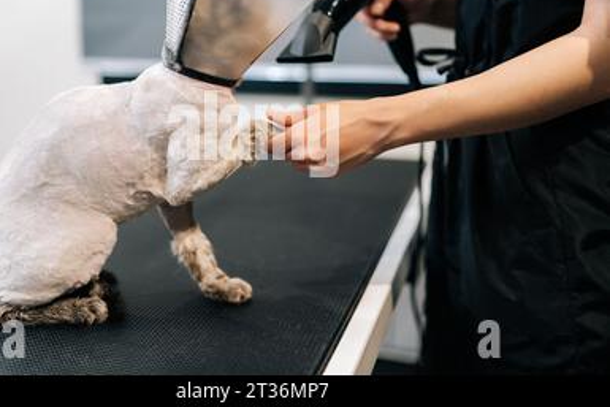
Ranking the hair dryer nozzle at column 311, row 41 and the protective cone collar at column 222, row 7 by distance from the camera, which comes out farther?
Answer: the hair dryer nozzle
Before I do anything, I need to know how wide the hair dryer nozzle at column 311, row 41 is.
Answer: 0.07 m
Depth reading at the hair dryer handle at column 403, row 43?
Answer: 1.33 m
